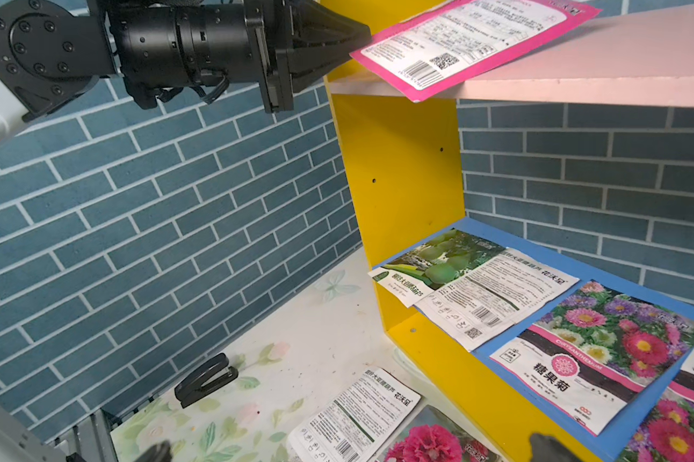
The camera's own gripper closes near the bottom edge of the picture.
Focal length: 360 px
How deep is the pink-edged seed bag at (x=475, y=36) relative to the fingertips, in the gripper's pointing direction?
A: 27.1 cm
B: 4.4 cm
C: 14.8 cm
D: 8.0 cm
A: 27.1 cm
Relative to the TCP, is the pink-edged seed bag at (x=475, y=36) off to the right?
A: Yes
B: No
A: Yes
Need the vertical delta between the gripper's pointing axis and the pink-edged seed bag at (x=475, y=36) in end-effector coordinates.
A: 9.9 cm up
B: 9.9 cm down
A: 9.9 cm up
